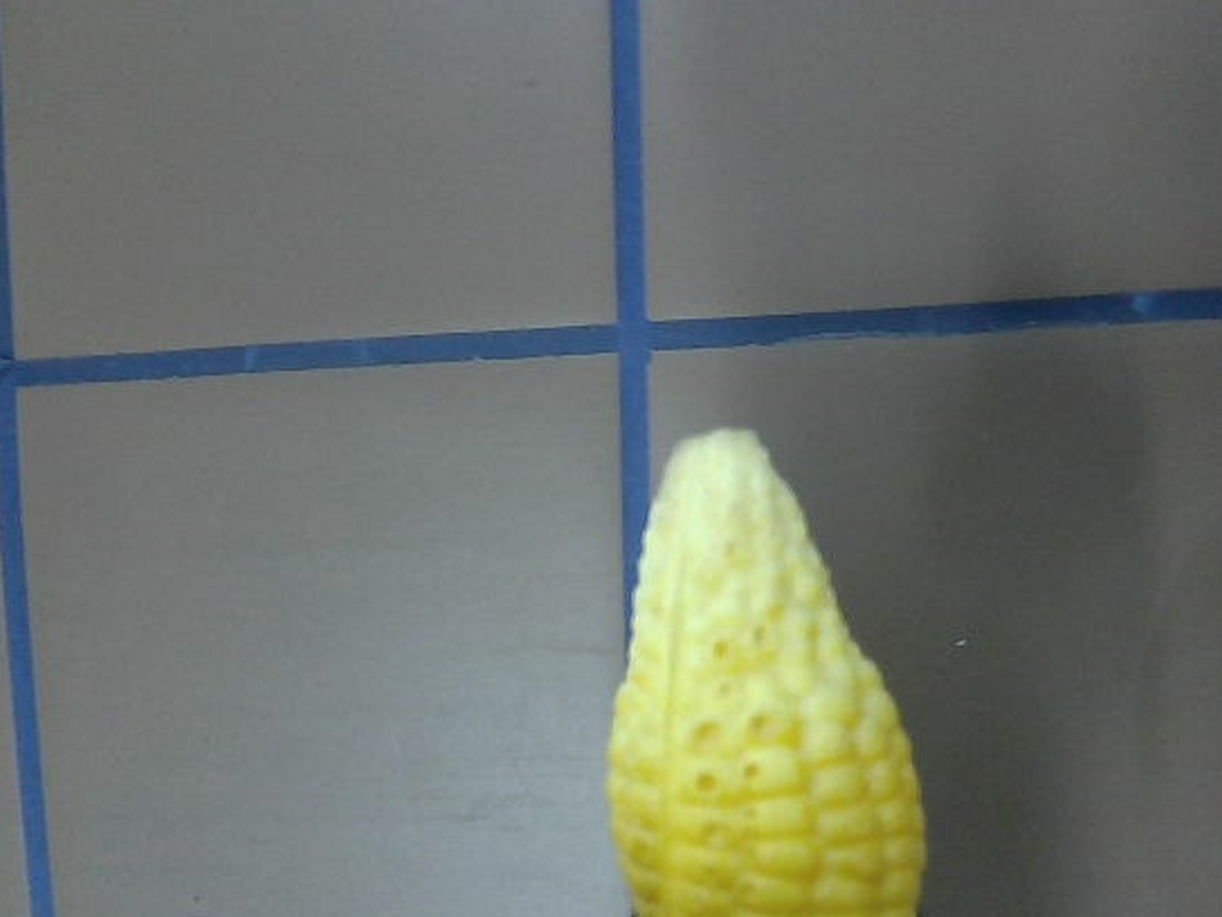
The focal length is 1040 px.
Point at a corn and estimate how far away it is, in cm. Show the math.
Pixel: (769, 825)
Endpoints: (609, 751), (910, 751)
Apparent size = 910 - 609 = 301 px
Physical size ~ 4.0 cm
Distance from the camera = focal length * physical size / apparent size = 1040 * 4.0 / 301 = 13.8 cm
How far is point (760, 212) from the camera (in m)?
0.346
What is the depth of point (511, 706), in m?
0.370
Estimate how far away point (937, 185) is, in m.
0.337
